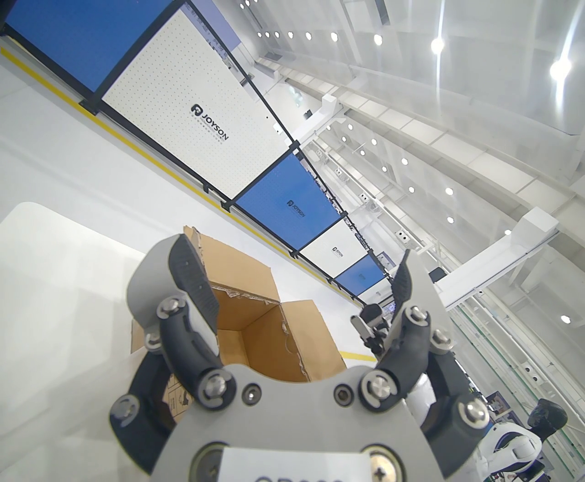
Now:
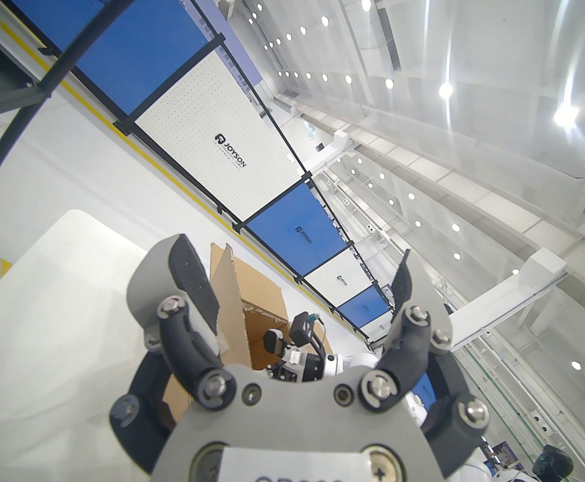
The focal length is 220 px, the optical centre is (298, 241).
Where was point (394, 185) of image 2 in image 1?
[386, 151]
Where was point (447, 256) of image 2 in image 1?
[440, 220]
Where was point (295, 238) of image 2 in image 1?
[287, 213]
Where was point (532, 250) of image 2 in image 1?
[524, 210]
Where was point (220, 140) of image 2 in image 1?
[197, 112]
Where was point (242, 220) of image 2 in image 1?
[231, 197]
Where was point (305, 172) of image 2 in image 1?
[293, 142]
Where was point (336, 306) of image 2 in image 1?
[333, 277]
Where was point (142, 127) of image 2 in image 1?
[110, 103]
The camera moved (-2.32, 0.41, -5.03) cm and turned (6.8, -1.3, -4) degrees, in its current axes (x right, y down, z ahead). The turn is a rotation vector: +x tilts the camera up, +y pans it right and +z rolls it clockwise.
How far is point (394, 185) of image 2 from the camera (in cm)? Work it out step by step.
Match in image 1: (386, 151)
Lens distortion: small
Without the rotation = (386, 151) rotated by (-6.8, 1.3, 4) degrees = (393, 186)
Shift in x = 393 - 394 = -1 px, too small to triangulate
Depth: about 912.7 cm
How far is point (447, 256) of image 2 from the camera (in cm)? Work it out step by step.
Match in image 1: (440, 220)
Lens distortion: small
Without the rotation = (440, 220) rotated by (-6.8, 1.3, 4) degrees = (447, 256)
Shift in x = 447 - 447 = 0 px, too small to triangulate
Depth: about 852.6 cm
